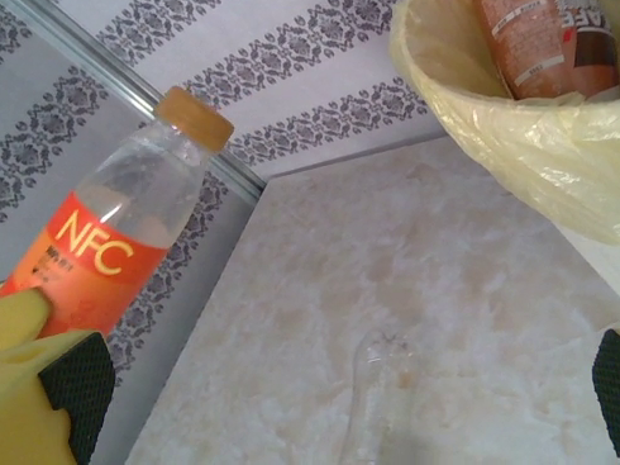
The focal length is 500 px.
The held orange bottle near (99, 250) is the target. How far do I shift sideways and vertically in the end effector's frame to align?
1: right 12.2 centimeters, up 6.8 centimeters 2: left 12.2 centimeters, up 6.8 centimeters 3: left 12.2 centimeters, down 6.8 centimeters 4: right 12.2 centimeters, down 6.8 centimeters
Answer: 3: left 12.2 centimeters, down 6.8 centimeters
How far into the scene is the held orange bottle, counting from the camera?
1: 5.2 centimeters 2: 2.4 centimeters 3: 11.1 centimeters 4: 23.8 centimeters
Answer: 4: 23.8 centimeters
